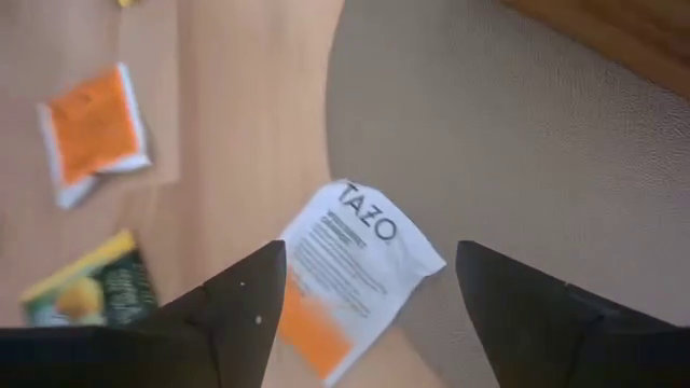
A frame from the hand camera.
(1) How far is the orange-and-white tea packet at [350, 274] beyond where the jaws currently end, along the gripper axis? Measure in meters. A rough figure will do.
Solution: Roughly 0.04 m
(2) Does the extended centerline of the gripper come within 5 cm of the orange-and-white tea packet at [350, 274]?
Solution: Yep
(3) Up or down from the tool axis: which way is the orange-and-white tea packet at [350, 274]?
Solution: Down
